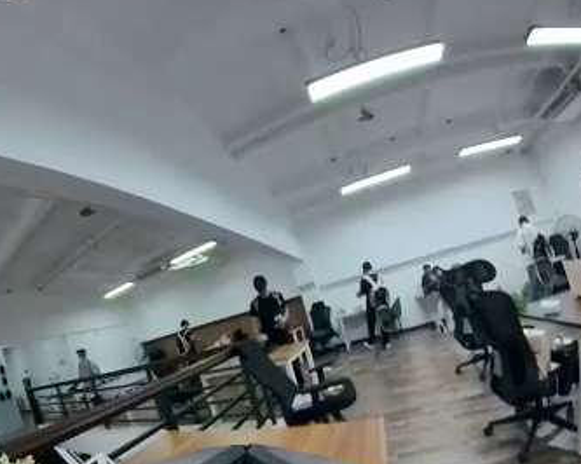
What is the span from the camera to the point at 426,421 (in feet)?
6.026

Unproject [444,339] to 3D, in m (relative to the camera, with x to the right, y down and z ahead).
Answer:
(2.794, 1.735, 4.150)

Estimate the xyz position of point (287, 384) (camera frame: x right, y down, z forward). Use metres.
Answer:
(-0.006, 1.324, 2.048)

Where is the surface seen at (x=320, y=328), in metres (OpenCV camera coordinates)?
(0.712, 2.153, 5.697)

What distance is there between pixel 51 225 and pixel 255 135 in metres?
3.731

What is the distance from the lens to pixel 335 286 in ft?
19.922

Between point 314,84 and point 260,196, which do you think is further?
point 260,196

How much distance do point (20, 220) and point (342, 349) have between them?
21.894 feet

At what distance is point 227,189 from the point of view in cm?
327.3

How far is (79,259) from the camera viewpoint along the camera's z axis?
463.1cm

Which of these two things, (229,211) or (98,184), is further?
(229,211)

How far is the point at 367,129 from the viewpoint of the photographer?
4.583m

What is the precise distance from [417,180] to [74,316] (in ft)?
29.095

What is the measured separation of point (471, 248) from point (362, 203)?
2718mm

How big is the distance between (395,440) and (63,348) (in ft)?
22.999

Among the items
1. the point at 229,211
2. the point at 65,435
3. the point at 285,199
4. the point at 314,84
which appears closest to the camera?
the point at 65,435

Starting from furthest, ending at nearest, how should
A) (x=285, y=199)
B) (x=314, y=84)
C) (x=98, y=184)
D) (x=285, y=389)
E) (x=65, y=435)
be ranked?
(x=285, y=199)
(x=314, y=84)
(x=285, y=389)
(x=98, y=184)
(x=65, y=435)

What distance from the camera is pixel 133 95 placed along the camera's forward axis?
2.031 metres

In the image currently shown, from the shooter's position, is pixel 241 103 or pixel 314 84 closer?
pixel 314 84

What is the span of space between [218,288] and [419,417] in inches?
211.58

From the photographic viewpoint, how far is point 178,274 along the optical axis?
6.277 m

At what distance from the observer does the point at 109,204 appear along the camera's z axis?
1591 millimetres

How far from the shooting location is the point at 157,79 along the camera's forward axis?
2541 mm
